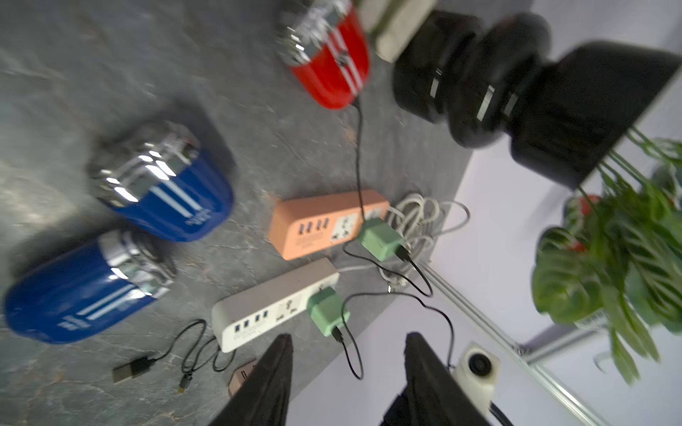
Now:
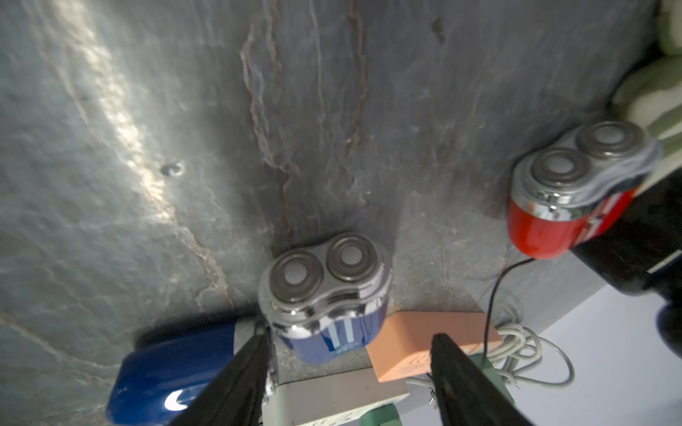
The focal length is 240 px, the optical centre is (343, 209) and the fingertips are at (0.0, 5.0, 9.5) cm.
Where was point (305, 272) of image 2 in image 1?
[113, 155]
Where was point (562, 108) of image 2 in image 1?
out of view
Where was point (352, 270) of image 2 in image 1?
[147, 140]
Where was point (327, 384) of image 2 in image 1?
[260, 289]
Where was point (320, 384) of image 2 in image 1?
[255, 291]
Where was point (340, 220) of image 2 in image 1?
[141, 116]
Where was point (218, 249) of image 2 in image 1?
[36, 166]
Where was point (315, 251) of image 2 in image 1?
[122, 143]
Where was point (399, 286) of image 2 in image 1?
[260, 175]
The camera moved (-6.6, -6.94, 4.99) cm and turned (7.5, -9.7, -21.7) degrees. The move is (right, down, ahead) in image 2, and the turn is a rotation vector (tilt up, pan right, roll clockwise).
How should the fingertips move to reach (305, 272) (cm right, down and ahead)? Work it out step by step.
Match in image 1: (113, 155)
Lens distortion: small
Corrected for the turn = (113, 155) rotated by (-7.5, 9.7, 21.7) degrees = (210, 130)
Shift in y = 130 - 272 = -142 px
Pixels from centre = 130 - 209 = -79 px
Depth = (focal length * move down - pixels from centre * move ahead) / shift = (240 * (-6.94) - (-79) * 4.99) / (-142) = (-1665.6 - (-394.21)) / (-142) = -1271.39 / (-142) = 9.0 cm
Right of the camera: about -1.4 cm
Down from the camera: about 2.2 cm
From the fingertips = (right, down, depth) - fingertips = (-1.4, 2.2, 9.0) - (0.0, 5.0, 9.5) = (-1.4, -2.8, -0.5) cm
Is that point where the fingertips would close? no
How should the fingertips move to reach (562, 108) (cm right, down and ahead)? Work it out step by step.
Match in image 1: out of view, so can't triangulate
Estimated depth: about 11.0 cm
Right of the camera: about 10.1 cm
Down from the camera: about -4.4 cm
From the fingertips = (right, down, depth) - fingertips = (10.1, -4.4, 11.0) - (0.0, 5.0, 9.5) = (10.1, -9.4, 1.5) cm
Is that point where the fingertips would close? no
